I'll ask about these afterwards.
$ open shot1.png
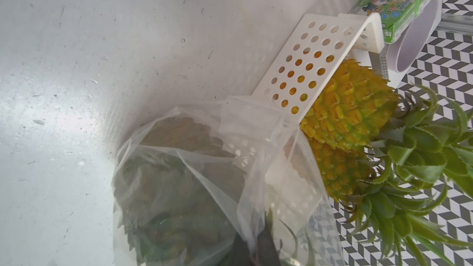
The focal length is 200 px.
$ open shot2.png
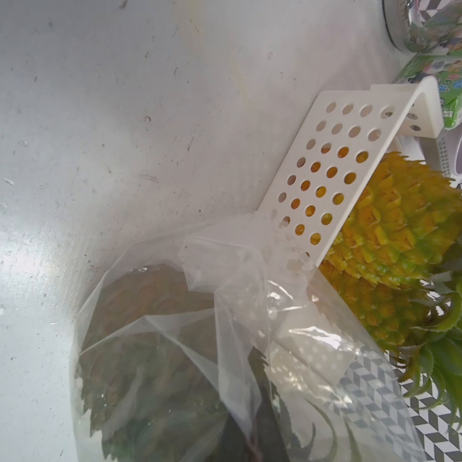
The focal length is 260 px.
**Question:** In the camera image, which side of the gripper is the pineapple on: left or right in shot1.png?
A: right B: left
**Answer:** A

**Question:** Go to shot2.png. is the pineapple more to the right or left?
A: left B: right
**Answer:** B

